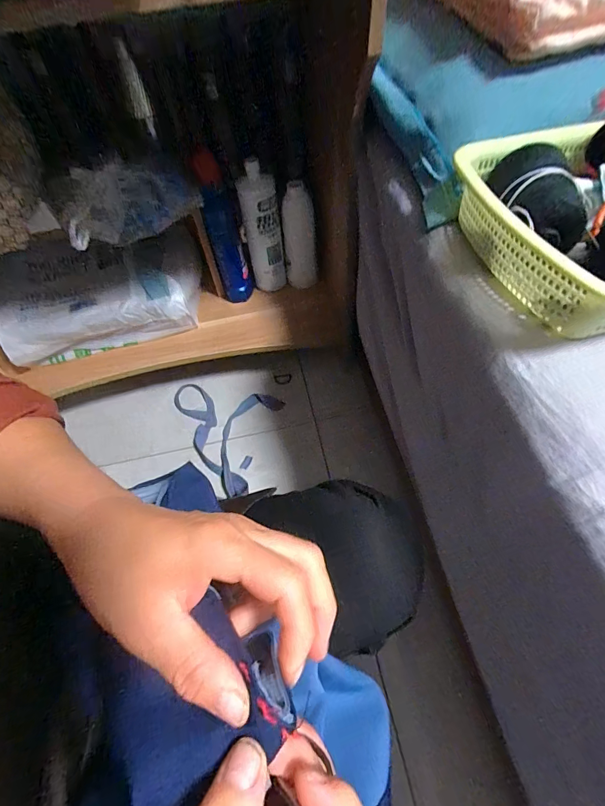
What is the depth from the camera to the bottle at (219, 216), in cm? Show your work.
Edge pixels: (202, 148), (241, 303)
Real size across the view ≈ 31.5 cm
Apparent size = sqrt((241 - 202)^2 + (303 - 148)^2) = 160 px
Focal length ≈ 360 px
Depth = focal length * real size / apparent size = 360 * 31.5 / 160 = 70.9 cm
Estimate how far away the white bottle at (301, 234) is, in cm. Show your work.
Edge pixels: (294, 181), (303, 289)
Real size across the view ≈ 22.7 cm
Apparent size = sqrt((303 - 294)^2 + (289 - 181)^2) = 108 px
Depth = focal length * real size / apparent size = 360 * 22.7 / 108 = 75.7 cm
